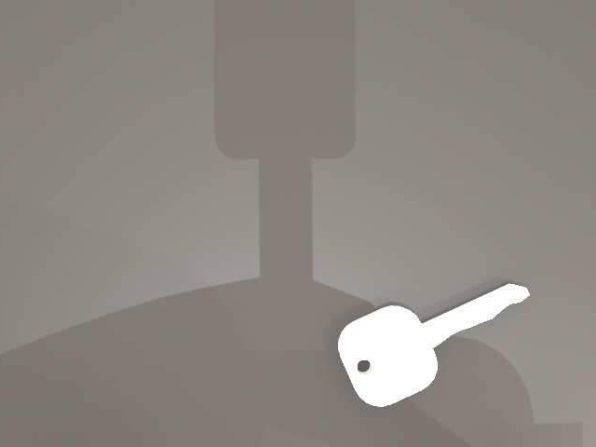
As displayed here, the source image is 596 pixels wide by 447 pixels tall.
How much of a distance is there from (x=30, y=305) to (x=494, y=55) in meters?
0.146

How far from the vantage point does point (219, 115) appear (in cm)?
13.7

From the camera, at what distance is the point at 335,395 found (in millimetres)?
133

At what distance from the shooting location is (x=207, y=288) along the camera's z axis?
0.134 m

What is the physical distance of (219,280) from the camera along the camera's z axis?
0.134 meters

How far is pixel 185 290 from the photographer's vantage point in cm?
13.3

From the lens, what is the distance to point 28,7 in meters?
0.137

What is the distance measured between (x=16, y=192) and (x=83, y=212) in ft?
0.063

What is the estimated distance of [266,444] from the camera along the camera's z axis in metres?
0.132

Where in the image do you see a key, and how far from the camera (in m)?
(409, 345), 0.131 m

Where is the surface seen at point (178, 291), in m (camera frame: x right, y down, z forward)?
(-0.033, 0.018, 0.133)

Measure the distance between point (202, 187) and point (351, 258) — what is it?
0.149 feet

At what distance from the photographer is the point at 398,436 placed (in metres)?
0.133

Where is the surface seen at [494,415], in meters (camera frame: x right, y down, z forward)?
(0.053, 0.052, 0.134)

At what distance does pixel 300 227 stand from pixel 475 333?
5.6 centimetres
